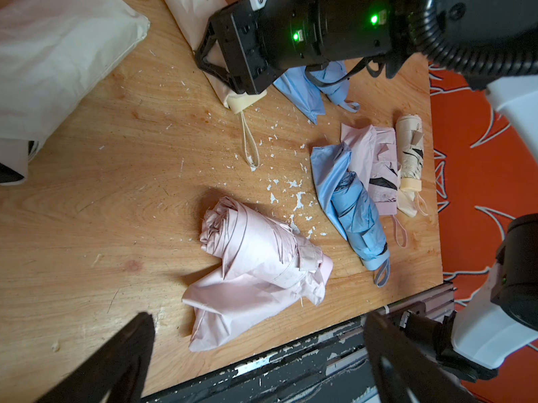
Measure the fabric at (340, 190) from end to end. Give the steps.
True size ≈ 22.9 cm
Opposite edges: (322, 147), (375, 270)
Size in pixels = √((375 - 322)² + (270 - 147)²) = 134 px
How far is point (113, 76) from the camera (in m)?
0.218
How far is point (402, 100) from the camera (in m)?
0.563
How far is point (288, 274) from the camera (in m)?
0.264
